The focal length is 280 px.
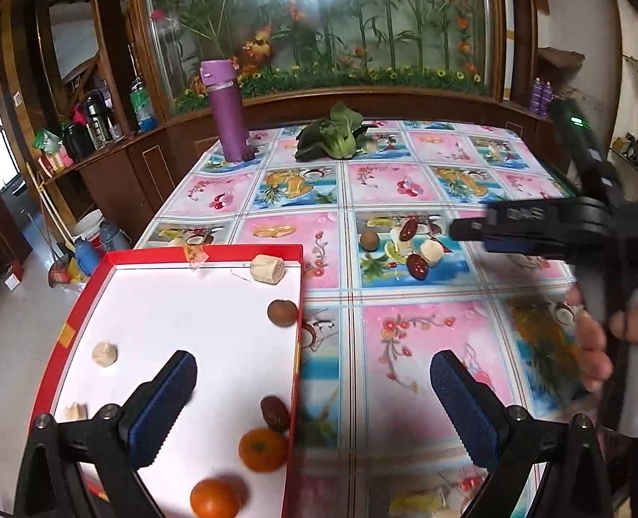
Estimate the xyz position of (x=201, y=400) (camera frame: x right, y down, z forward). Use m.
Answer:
(-0.094, 0.111, 0.185)

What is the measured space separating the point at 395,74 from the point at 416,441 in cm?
146.8

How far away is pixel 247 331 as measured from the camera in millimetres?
235

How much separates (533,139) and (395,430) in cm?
164.9

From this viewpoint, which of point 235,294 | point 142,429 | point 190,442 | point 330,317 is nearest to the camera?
point 142,429

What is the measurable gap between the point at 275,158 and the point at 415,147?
0.283m

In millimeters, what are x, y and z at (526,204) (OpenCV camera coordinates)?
(122, -34, 127)

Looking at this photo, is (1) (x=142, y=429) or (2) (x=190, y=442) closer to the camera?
(1) (x=142, y=429)

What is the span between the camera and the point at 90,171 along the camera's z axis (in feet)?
3.720

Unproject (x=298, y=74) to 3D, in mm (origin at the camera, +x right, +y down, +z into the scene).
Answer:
(-97, -919, 1152)

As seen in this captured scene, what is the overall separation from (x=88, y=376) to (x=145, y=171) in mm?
1398

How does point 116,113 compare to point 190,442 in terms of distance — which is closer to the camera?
point 190,442

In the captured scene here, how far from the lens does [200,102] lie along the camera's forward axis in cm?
117.3

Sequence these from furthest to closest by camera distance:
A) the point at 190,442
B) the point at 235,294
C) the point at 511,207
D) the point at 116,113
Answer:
the point at 116,113 → the point at 235,294 → the point at 190,442 → the point at 511,207

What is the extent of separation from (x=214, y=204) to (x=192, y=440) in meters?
0.346

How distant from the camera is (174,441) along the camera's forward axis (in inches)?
6.21

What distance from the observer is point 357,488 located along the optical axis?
138 millimetres

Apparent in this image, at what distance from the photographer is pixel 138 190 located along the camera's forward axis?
1263 mm

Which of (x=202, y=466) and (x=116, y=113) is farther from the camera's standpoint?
(x=116, y=113)

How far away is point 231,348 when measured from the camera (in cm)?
22.2

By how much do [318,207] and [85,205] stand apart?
209.5 cm

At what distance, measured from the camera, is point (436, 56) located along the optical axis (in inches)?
41.73

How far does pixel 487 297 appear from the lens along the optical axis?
0.244 metres
